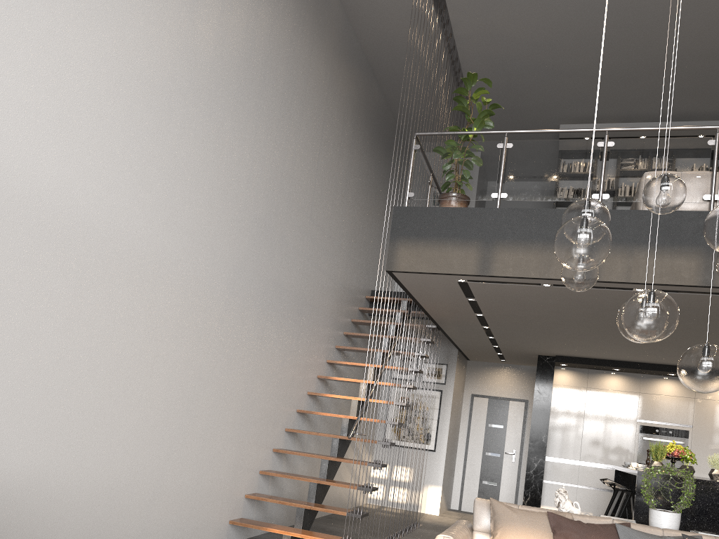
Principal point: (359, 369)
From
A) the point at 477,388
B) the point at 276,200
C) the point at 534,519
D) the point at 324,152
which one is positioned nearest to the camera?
the point at 534,519

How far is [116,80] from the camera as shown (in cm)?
377

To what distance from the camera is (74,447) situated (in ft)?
12.2

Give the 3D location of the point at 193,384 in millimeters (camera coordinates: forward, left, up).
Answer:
(4889, 1321, -123)

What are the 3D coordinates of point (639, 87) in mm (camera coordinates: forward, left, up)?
(7826, -3563, 3594)

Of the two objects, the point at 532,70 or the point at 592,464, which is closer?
the point at 532,70

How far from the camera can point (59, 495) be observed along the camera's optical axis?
3.65m

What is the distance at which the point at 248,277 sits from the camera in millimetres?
5560

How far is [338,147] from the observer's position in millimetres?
7318

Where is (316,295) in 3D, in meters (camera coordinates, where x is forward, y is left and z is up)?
(7.12, 0.50, 0.86)

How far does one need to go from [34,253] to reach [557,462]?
313 inches

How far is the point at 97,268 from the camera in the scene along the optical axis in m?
3.77

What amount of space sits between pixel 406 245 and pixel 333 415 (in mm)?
2167

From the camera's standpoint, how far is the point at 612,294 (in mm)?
5326

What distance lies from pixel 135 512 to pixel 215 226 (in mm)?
2296

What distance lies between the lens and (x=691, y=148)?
496 centimetres

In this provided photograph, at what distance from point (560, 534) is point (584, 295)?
2.32m

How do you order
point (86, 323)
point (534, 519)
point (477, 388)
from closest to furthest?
point (86, 323) → point (534, 519) → point (477, 388)

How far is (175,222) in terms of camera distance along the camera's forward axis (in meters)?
4.46

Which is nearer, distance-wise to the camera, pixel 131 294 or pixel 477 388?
pixel 131 294

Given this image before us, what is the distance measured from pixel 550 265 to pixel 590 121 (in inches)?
191

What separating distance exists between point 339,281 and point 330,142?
166 centimetres

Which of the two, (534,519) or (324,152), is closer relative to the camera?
(534,519)
